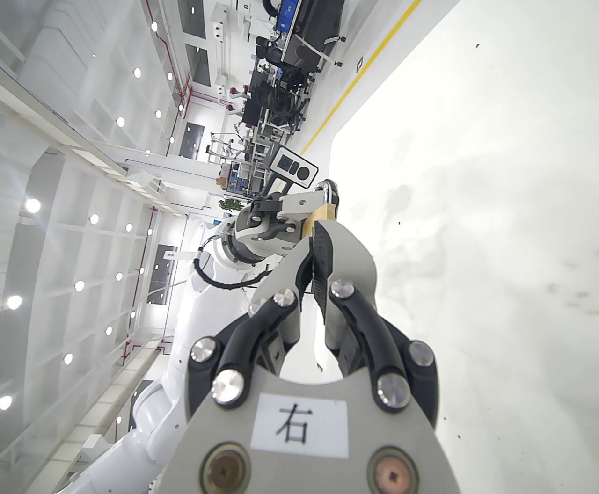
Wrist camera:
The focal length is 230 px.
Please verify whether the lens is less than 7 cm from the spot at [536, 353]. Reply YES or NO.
NO
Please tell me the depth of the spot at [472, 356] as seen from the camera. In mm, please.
approx. 212 mm
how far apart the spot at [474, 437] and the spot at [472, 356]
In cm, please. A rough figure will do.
approx. 8 cm
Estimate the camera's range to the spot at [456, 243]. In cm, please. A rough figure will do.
approx. 25 cm
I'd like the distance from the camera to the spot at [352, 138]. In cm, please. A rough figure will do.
approx. 52 cm
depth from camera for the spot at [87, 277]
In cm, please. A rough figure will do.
approx. 392 cm
